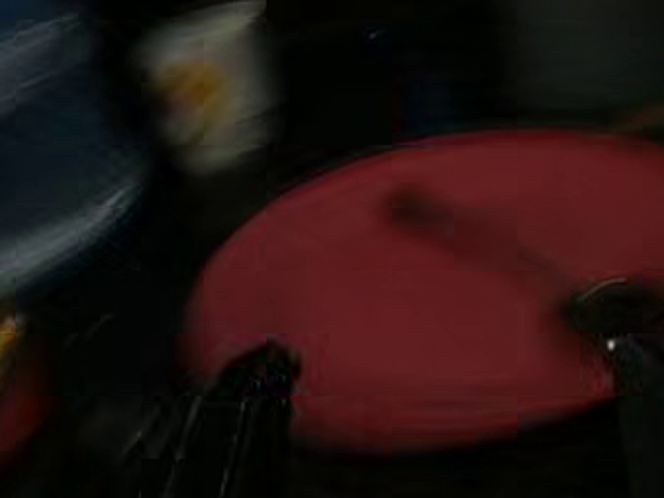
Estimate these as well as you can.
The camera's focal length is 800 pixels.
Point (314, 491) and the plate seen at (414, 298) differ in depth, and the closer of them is point (314, 491).
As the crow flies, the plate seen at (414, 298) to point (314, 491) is 4 inches.
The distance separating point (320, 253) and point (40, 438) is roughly 7 inches.
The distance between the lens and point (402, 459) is 10 inches.
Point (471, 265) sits 13 inches from the camera.
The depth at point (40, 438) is 10 inches.
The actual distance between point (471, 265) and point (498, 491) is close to 5 inches.
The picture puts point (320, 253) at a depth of 15 inches.
